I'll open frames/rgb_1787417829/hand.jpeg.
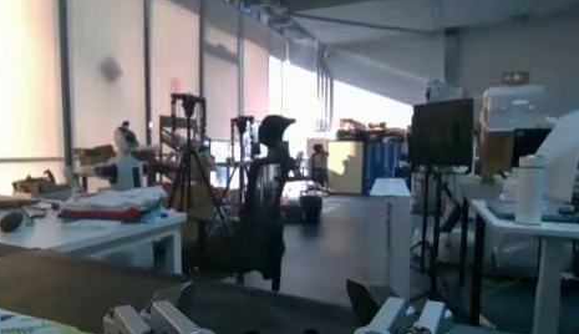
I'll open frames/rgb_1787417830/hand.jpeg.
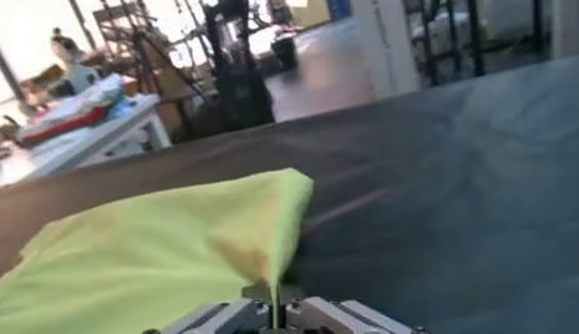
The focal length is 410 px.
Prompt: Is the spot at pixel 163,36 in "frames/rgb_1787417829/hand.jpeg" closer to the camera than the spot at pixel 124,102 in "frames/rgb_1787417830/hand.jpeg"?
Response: No

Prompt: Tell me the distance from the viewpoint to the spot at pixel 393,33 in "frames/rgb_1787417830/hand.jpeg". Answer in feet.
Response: 3.5 ft

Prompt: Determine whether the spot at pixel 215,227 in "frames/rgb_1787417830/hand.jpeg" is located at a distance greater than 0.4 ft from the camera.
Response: Yes

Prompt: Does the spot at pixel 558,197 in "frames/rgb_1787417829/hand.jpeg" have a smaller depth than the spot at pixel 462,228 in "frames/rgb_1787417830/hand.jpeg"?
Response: No

